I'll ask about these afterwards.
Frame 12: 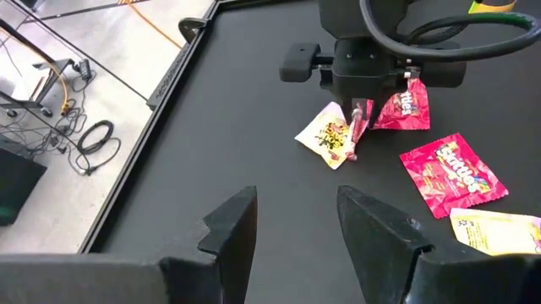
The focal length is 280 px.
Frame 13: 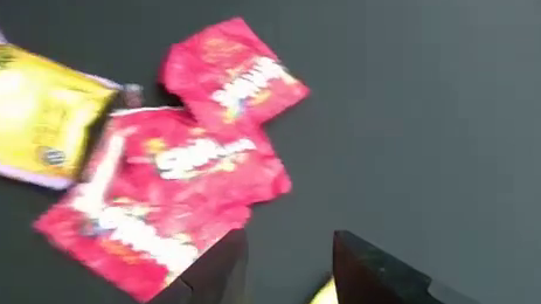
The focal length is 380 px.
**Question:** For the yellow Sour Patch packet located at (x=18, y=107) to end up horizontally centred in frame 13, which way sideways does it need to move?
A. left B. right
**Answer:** B

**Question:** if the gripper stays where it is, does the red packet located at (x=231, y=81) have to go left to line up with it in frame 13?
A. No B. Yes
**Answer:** A

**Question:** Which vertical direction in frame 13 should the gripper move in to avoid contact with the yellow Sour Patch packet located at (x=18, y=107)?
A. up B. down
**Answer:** B

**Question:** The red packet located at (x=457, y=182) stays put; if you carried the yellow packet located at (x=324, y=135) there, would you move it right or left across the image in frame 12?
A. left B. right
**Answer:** B

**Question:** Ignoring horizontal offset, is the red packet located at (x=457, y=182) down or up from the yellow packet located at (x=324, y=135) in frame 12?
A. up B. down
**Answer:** B

